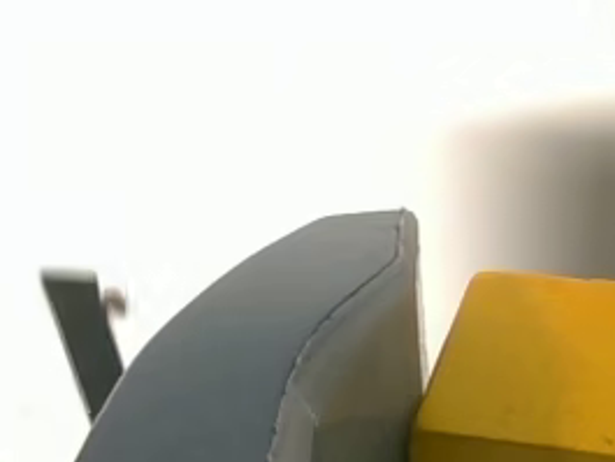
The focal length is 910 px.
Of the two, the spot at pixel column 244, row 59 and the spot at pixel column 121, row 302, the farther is the spot at pixel column 121, row 302.
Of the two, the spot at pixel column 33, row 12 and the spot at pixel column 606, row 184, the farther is the spot at pixel column 33, row 12.
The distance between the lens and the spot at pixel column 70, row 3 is 23.6 centimeters.
